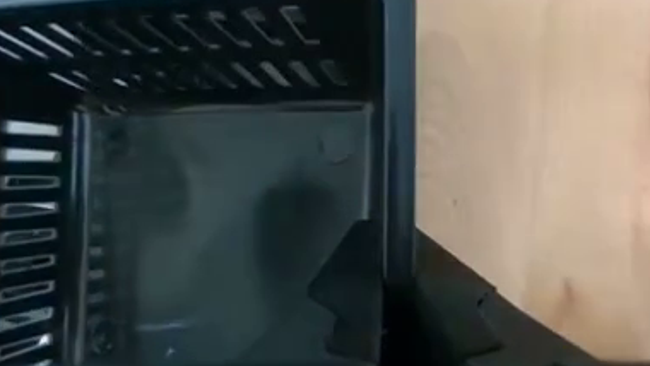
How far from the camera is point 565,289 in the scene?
20.8 centimetres

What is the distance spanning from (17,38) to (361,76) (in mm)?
81

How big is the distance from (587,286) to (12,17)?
199mm

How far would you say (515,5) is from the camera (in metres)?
0.178

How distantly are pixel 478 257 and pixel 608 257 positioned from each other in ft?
0.150

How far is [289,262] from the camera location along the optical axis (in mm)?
165

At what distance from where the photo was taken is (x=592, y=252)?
199mm

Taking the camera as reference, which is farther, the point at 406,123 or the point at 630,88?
the point at 630,88

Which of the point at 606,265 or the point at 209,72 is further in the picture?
the point at 606,265

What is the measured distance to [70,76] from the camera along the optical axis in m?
0.151

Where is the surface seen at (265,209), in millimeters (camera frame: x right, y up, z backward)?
(-18, -8, -166)

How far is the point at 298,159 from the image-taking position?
164 mm

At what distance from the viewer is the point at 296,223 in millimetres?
164

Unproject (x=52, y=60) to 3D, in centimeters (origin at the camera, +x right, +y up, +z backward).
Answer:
(-6.9, 3.1, -13.8)

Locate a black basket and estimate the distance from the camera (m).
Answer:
(130, 216), 0.175 m

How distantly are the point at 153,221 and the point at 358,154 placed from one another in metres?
0.067

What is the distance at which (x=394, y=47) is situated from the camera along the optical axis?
0.290 feet

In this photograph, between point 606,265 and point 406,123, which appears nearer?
point 406,123
